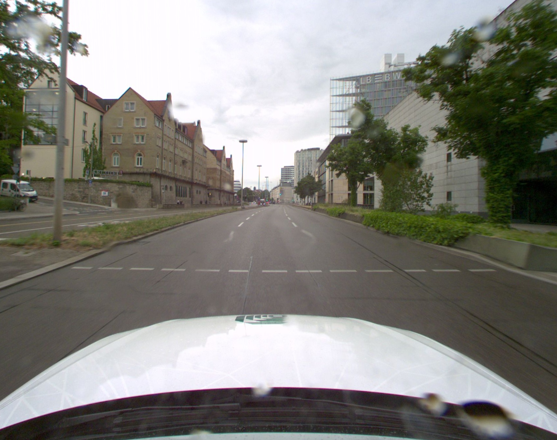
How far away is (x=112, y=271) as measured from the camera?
6417mm

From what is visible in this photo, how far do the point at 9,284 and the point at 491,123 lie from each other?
14.3 meters

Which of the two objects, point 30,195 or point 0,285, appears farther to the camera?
point 30,195

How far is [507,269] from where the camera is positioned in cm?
680

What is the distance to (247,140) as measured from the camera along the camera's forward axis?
54.8 metres

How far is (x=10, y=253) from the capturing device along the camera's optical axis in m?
7.50

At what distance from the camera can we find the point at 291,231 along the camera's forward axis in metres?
14.4

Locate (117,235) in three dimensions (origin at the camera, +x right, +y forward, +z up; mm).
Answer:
(-5496, 10461, -520)

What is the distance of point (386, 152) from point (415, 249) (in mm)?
15344

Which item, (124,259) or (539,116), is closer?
(124,259)

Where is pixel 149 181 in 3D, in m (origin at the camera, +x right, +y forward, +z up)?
(-22.35, 52.95, 6.61)

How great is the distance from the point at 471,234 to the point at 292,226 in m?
9.22

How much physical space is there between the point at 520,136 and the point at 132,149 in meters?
54.4

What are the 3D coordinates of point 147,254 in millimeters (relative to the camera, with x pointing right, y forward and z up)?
(-3537, 8339, -903)

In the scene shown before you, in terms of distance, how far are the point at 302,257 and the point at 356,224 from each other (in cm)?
1010

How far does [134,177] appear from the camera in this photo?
52785 millimetres

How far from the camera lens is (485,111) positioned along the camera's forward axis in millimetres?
11759

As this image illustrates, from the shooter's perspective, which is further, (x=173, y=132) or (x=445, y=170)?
(x=173, y=132)

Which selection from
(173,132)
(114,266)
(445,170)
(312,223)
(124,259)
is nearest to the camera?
(114,266)

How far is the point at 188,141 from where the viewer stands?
7247 cm

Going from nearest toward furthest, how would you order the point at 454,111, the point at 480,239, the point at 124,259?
the point at 124,259 → the point at 480,239 → the point at 454,111

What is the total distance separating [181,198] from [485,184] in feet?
205

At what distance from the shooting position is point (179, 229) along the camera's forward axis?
14898mm
